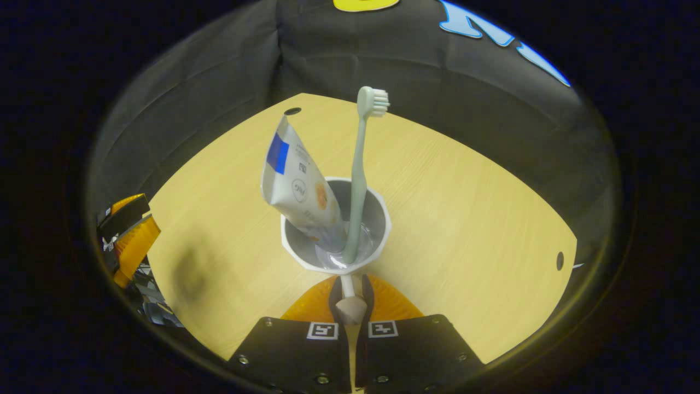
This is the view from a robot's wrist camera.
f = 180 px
- Which object lies further away from the lens, the surface at 388,261 or the surface at 461,204?
= surface at 461,204
- Next, the distance between the surface at 461,204 and the surface at 393,237. Measure in cm. No need to be exact. Digits only.
= 13
- For this photo, is the surface at 324,102 or the surface at 473,290 closer to the camera?
= surface at 473,290
- Which has the larger depth value, the surface at 393,237 or the surface at 254,112?
= surface at 254,112
- What depth does the camera see the surface at 420,145 at in cm? No need to be exact. Digits only.
= 32
- distance from the surface at 324,102 to the surface at 254,112 in cm? No need to be exact. Digits only.
= 61
